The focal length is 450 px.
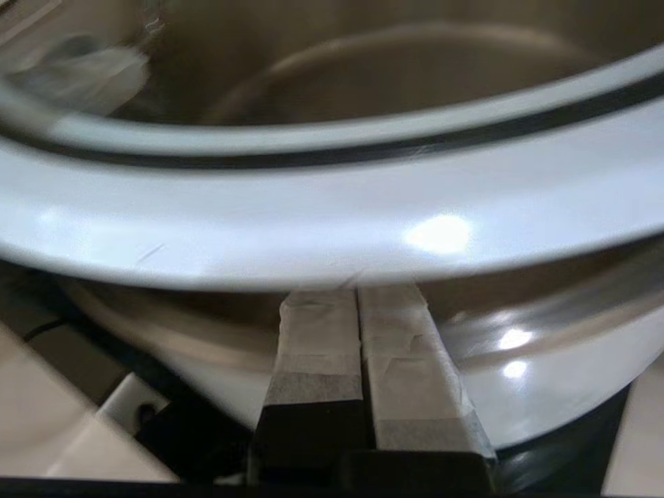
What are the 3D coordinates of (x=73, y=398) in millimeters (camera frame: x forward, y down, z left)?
(245, 85, 147)

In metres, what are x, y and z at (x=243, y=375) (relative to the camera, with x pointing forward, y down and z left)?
(0.117, 0.033, 0.023)

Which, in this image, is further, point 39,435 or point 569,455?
point 39,435

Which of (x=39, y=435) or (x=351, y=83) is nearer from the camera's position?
(x=39, y=435)

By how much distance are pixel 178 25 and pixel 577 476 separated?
320 millimetres

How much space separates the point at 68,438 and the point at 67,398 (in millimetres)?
25

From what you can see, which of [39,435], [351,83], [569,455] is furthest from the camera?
[351,83]

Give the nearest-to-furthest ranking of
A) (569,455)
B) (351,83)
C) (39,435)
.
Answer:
(569,455) → (39,435) → (351,83)

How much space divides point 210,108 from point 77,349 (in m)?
0.179

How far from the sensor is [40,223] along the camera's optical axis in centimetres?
9.4

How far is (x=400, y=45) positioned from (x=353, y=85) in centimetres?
4.2

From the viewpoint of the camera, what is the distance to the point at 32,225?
95mm

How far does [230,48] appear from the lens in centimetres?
30.3

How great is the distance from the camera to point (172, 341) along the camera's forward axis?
0.120 meters

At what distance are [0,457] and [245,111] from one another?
0.256 metres

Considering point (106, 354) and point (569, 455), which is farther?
point (106, 354)

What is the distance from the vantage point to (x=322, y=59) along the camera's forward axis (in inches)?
12.43

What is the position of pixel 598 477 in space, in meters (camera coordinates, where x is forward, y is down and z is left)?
(0.185, 0.094, -0.110)

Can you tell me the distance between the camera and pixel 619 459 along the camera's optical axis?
7.39 inches

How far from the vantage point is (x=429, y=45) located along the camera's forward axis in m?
0.299

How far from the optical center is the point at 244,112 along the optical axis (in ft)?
1.025

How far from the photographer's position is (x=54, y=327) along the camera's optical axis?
28.7cm

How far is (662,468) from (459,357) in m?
0.138
